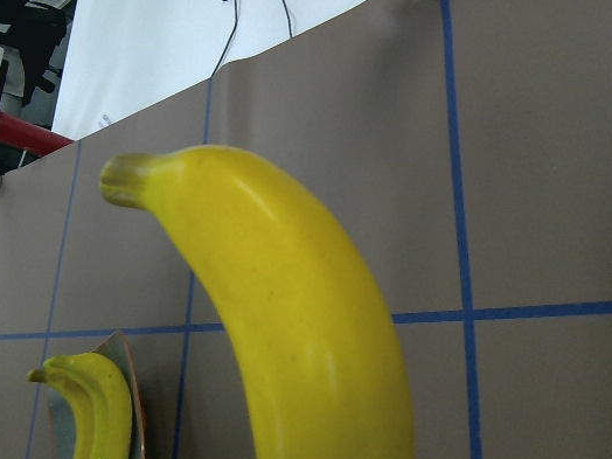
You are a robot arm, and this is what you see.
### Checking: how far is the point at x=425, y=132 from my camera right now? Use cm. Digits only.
58.3

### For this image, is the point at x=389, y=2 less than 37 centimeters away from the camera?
Nope

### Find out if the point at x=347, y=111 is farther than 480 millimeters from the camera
Yep

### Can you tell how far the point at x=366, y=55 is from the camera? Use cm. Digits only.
66.6

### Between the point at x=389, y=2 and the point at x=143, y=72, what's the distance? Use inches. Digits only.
31.0

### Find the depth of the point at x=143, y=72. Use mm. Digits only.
1268

